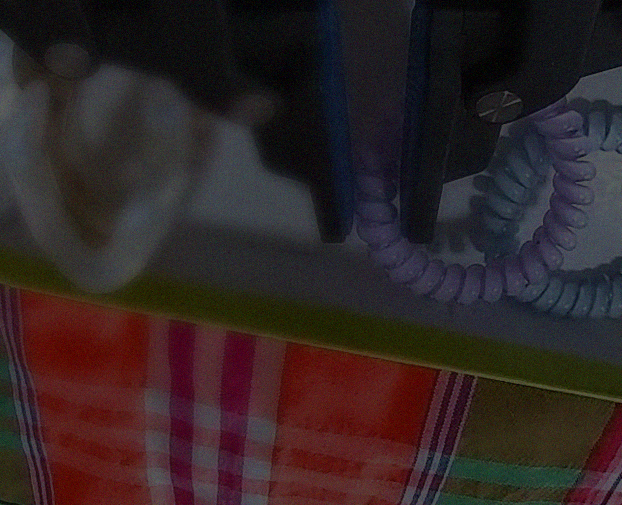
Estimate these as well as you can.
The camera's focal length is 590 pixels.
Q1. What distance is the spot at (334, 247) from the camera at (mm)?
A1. 143

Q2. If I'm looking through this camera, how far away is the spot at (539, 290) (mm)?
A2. 131

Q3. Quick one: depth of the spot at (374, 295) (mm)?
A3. 132

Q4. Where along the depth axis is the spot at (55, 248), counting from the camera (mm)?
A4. 116

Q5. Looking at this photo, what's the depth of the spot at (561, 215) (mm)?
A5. 116

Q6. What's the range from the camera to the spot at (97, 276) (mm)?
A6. 114

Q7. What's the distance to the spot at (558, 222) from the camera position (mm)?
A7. 117

